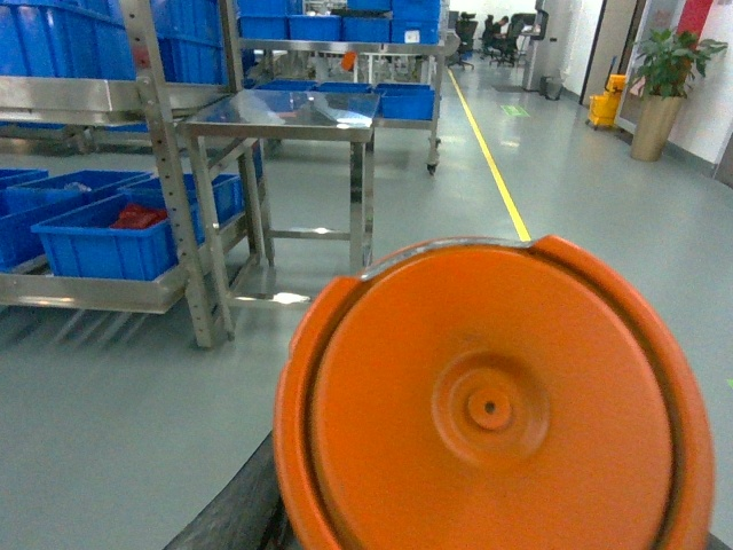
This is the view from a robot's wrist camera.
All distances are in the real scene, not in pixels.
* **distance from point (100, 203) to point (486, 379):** 6.0 feet.
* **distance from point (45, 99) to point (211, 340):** 2.8 feet.
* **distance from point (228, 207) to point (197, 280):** 2.1 feet.
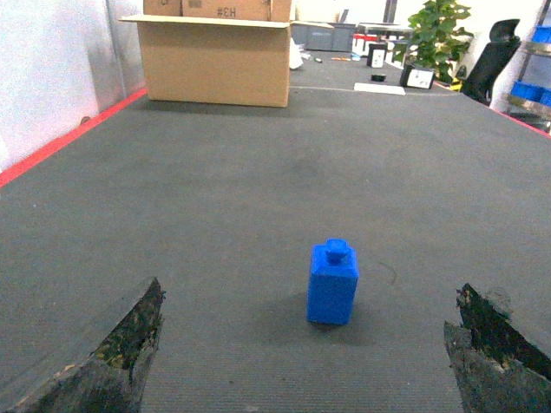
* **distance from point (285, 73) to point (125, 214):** 2.4 feet.
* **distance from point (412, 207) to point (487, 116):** 2.7 feet.
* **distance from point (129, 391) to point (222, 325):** 1.0 feet.
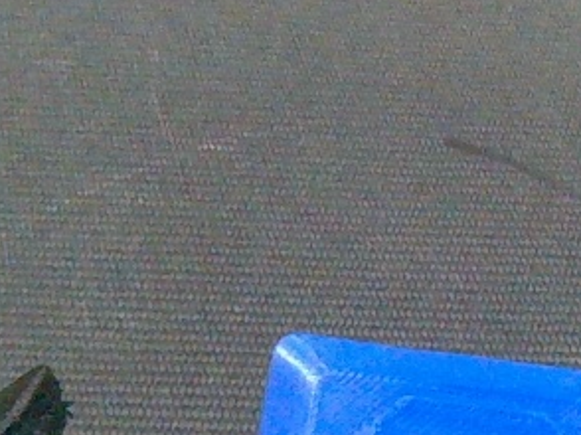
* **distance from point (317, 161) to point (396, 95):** 0.1 feet.
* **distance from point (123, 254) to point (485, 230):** 0.3 feet.
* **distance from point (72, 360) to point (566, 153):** 0.4 feet.
